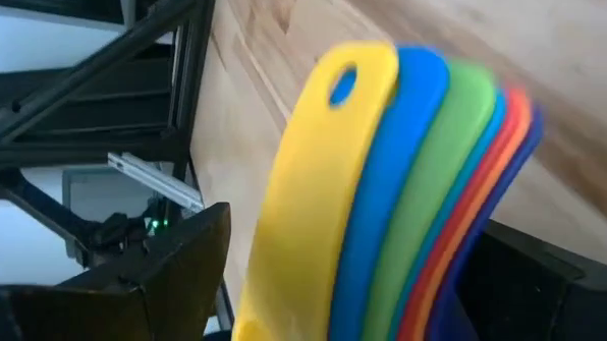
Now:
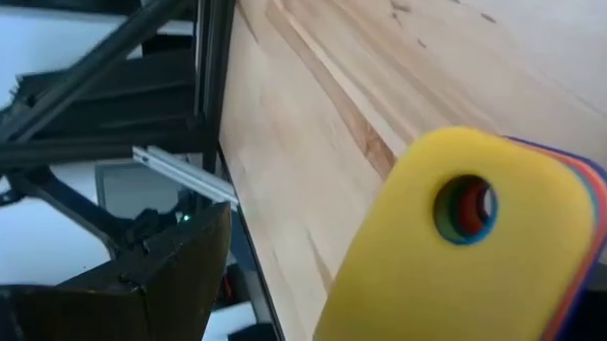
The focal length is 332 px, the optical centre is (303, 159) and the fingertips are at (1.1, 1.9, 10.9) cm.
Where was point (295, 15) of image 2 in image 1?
[255, 55]
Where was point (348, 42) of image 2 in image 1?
[290, 83]
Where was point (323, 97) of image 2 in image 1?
[272, 123]
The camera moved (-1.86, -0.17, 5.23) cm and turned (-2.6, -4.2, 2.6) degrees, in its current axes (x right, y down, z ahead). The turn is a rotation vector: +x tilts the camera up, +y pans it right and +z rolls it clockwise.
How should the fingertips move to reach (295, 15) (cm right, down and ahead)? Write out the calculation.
Match in image 1: (255, 55)
Lens distortion: small
Corrected for the turn = (255, 55) rotated by (2.6, 4.2, -2.6) degrees = (274, 41)
Shift in y = 41 - 15 = 26 px
Pixels from centre = 41 - 159 = -118 px
Depth = (focal length · move down - pixels from centre · move ahead) / shift = (332 · (-0.17) - (-118) · 5.23) / 26 = (-56.44 - (-617.14)) / 26 = 560.7 / 26 = 21.6 cm
Right of the camera = (x - centre x) · depth / focal length = (295 - 303) · 21.6 / 332 = -0.5 cm
Down from the camera = (y - centre y) · depth / focal length = (15 - 159) · 21.6 / 332 = -9.4 cm
From the fingertips = (right, down, depth) - fingertips = (-0.5, -9.4, 21.6) - (1.1, 1.9, 10.9) = (-1.6, -11.3, 10.7) cm
Between the fingers? no
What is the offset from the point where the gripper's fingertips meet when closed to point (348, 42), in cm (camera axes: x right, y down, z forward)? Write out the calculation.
Match in image 1: (290, 83)
Lens distortion: small
Corrected for the turn = (290, 83) rotated by (2.6, 4.2, -2.6) degrees = (311, 67)
Shift in x = 311 - 348 = -37 px
Pixels from centre = 311 - 303 = 8 px
Depth = (focal length · move right - pixels from centre · move ahead) / shift = (332 · (-1.86) - 8 · 5.23) / (-37) = (-617.52 - 41.84) / (-37) = -659.36 / (-37) = 17.8 cm
Right of the camera = (x - centre x) · depth / focal length = (348 - 303) · 17.8 / 332 = 2.4 cm
Down from the camera = (y - centre y) · depth / focal length = (42 - 159) · 17.8 / 332 = -6.3 cm
From the fingertips = (right, down, depth) - fingertips = (2.4, -6.3, 17.8) - (1.1, 1.9, 10.9) = (1.3, -8.2, 6.9) cm
Between the fingers? no
